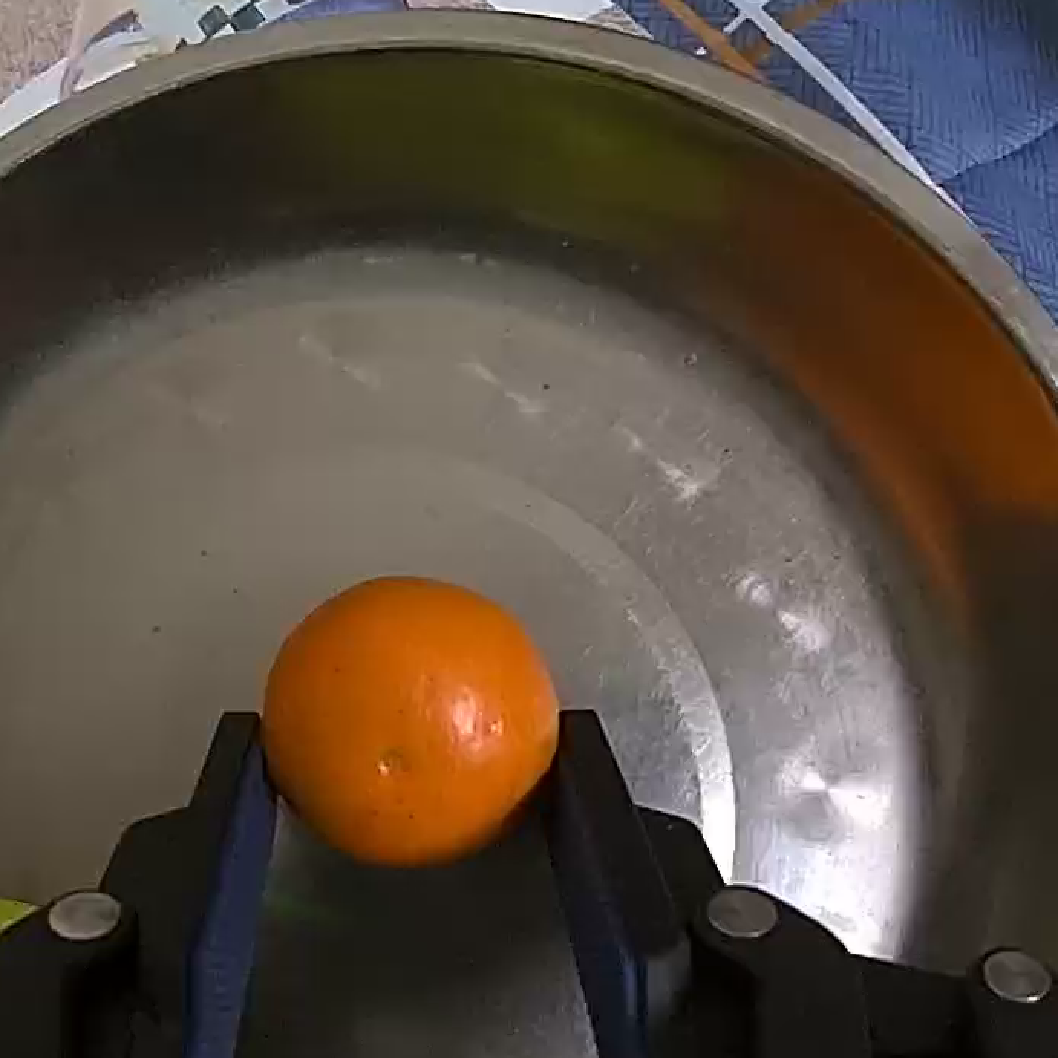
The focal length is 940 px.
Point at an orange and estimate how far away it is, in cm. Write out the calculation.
Pixel: (406, 715)
Edges: (318, 832), (493, 603)
Apparent size = sqrt((493 - 318)**2 + (832 - 603)**2) = 288 px
Physical size ~ 3.4 cm
Depth = focal length * physical size / apparent size = 940 * 3.4 / 288 = 11.1 cm
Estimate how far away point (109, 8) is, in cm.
18.1
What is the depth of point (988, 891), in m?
0.106
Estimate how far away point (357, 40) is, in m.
0.133
